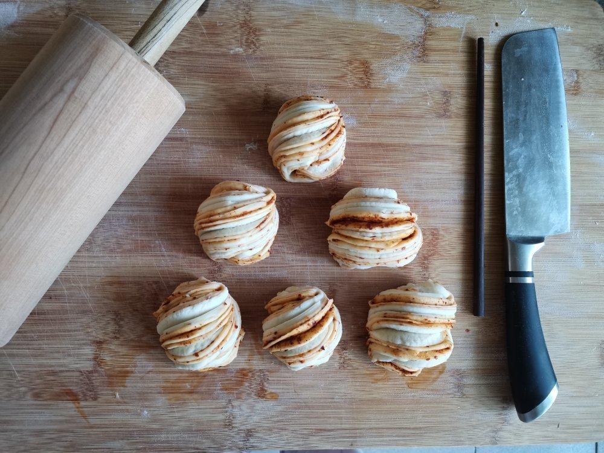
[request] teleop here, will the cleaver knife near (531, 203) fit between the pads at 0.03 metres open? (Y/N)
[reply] N
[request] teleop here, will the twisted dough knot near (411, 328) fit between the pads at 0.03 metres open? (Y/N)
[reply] N
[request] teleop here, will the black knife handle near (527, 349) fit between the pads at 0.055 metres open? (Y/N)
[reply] Y
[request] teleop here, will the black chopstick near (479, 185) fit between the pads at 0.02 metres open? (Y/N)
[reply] Y
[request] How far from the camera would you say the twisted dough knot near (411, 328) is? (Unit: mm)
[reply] 481 millimetres
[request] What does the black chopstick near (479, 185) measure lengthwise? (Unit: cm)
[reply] 23.6 centimetres
